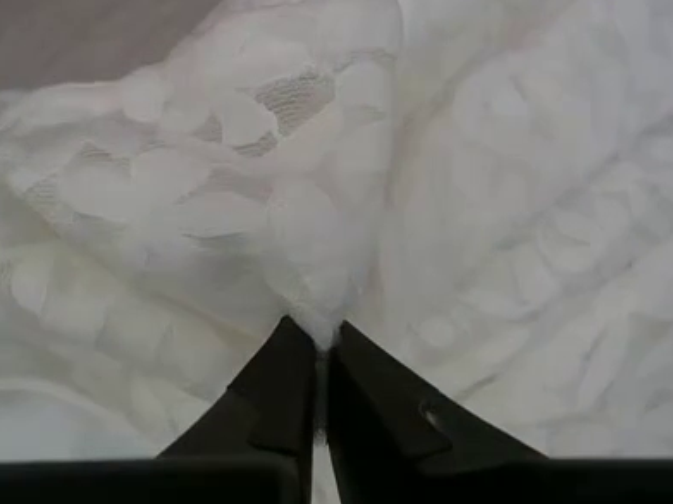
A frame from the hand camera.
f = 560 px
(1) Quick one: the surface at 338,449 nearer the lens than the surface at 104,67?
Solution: Yes
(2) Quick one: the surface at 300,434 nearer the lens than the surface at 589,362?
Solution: Yes
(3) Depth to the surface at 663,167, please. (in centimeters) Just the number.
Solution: 21.5
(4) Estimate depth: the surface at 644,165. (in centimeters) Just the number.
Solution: 21.5
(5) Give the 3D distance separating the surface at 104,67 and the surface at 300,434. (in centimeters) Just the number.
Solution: 18.3
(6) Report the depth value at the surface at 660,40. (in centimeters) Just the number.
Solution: 22.1
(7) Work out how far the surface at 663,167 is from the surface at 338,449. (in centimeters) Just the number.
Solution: 18.2
